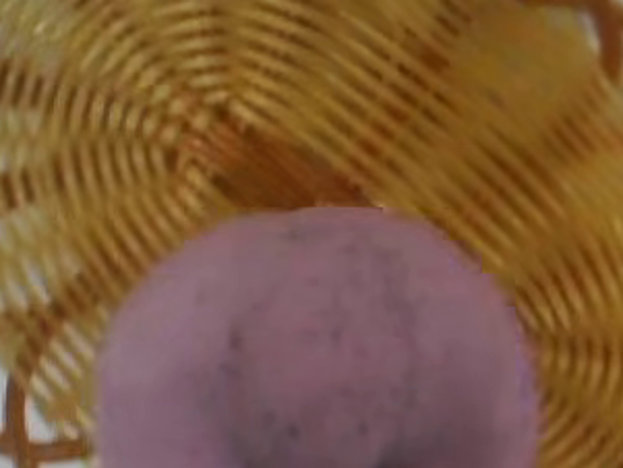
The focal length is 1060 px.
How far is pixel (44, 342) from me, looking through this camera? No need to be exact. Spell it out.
Twenty centimetres.
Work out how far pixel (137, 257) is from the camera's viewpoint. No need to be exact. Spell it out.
Nineteen centimetres.
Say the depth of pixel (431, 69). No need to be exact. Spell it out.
Eighteen centimetres.
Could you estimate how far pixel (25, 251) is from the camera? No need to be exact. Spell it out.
Nineteen centimetres.
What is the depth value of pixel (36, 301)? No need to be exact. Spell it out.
Twenty centimetres.
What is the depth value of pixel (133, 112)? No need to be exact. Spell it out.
Nineteen centimetres.
